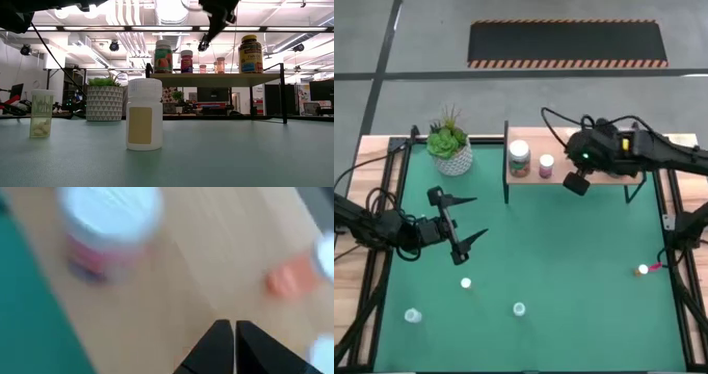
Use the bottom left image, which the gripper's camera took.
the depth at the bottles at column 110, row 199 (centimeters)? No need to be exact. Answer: Roughly 15 cm from the viewpoint.
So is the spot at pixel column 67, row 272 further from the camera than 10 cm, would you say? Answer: Yes
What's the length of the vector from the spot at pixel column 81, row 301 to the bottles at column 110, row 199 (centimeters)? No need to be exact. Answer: About 8 cm apart.
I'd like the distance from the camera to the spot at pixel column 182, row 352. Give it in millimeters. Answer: Roughly 217 mm.
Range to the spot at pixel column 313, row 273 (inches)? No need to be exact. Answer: About 8 in.
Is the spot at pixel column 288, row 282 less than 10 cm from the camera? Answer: No
